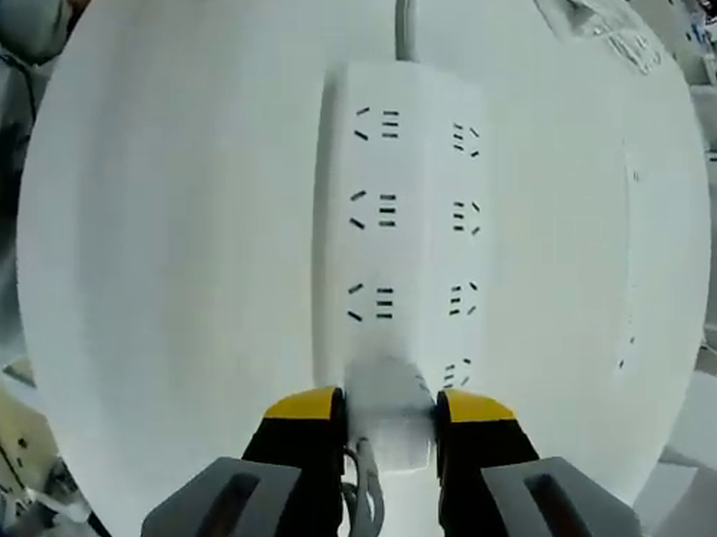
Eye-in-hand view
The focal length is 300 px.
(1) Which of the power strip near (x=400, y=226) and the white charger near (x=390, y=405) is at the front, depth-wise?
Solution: white charger
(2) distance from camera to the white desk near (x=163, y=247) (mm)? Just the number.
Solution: 148
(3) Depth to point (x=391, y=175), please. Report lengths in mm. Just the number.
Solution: 147
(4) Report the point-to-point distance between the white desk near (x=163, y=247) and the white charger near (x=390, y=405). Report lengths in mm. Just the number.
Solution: 145
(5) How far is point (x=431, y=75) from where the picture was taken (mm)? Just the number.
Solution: 145
